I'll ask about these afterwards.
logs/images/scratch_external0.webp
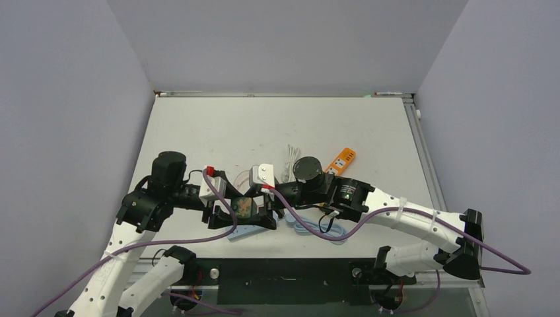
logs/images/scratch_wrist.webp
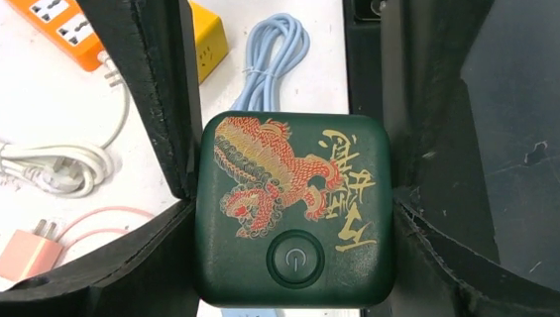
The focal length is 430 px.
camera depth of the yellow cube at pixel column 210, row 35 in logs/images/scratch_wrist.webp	45cm
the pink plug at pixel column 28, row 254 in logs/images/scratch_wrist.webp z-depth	39cm
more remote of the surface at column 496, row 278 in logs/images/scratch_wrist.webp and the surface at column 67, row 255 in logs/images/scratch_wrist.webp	the surface at column 67, row 255 in logs/images/scratch_wrist.webp
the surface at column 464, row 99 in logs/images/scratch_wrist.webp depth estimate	46cm
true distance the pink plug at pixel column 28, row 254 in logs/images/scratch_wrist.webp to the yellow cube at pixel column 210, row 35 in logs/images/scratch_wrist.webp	26cm
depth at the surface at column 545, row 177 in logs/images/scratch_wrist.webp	42cm
